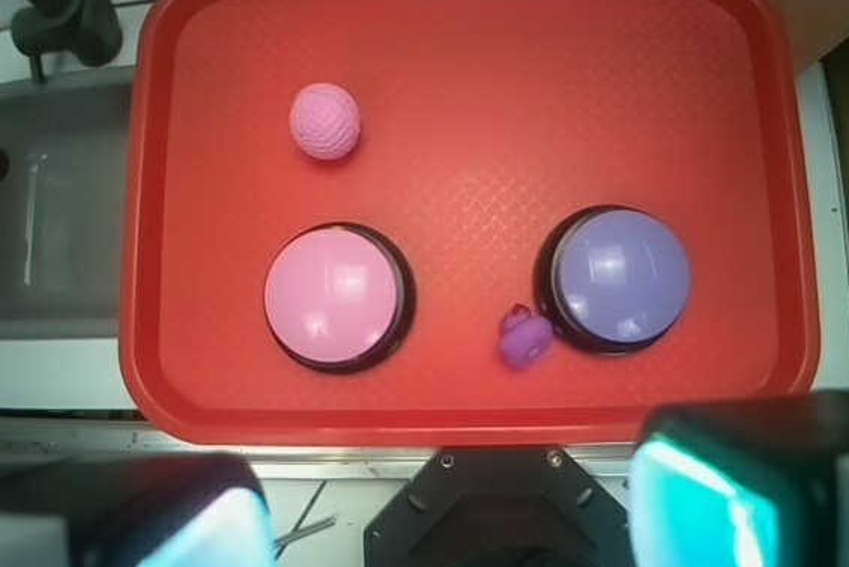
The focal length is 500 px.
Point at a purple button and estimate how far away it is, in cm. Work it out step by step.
Location: (619, 269)
Edges: (576, 223), (663, 333)
Apparent size = √((663 − 576)² + (333 − 223)²) = 140 px
Physical size ≈ 7.5 cm
Distance = focal length × physical size / apparent size = 500 × 7.5 / 140 = 26.8 cm
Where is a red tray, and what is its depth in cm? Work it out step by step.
Location: (453, 42)
Edges: (126, 199), (807, 199)
Apparent size = 807 − 126 = 681 px
Physical size ≈ 41.6 cm
Distance = focal length × physical size / apparent size = 500 × 41.6 / 681 = 30.5 cm
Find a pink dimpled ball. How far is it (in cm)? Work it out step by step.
Location: (326, 121)
Edges: (324, 83), (324, 160)
Apparent size = 160 − 83 = 77 px
Physical size ≈ 4.2 cm
Distance = focal length × physical size / apparent size = 500 × 4.2 / 77 = 27.3 cm
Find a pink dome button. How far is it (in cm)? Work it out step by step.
Location: (332, 294)
Edges: (339, 224), (339, 372)
Apparent size = 372 − 224 = 148 px
Physical size ≈ 7.9 cm
Distance = focal length × physical size / apparent size = 500 × 7.9 / 148 = 26.7 cm
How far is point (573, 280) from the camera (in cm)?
26.4
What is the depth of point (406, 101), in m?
0.31
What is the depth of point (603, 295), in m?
0.26
